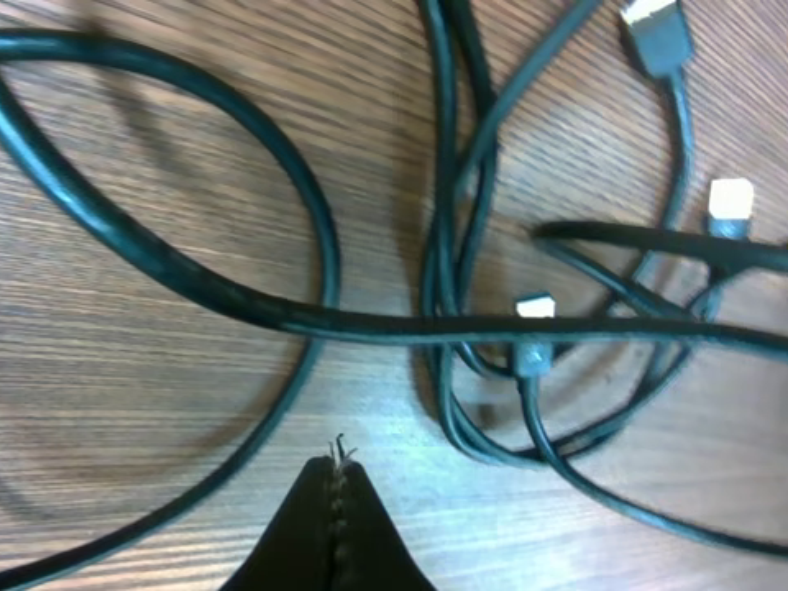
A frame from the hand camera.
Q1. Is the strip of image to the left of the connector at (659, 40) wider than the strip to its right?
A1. yes

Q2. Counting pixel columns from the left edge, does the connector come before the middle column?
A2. no

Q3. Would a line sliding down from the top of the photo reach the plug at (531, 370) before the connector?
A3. no

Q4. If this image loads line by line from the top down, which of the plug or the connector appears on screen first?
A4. the connector

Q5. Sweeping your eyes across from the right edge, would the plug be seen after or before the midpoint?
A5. before

